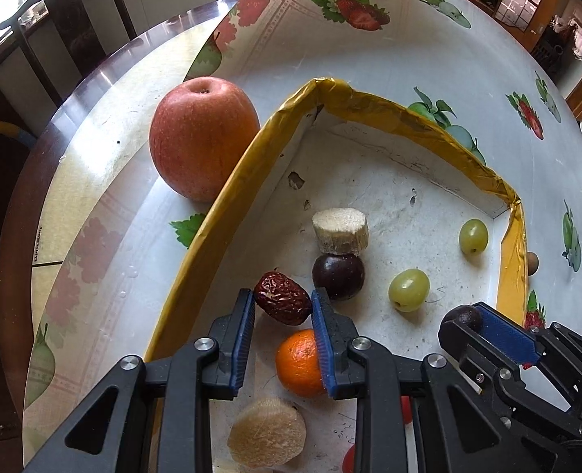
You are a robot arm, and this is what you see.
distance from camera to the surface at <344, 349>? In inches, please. 3.1in
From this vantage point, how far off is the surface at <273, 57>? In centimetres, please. 18.2cm
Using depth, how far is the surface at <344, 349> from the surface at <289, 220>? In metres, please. 0.090m
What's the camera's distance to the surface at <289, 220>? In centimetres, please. 15.3cm
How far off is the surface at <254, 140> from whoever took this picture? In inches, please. 4.5in
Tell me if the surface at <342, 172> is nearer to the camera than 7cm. no
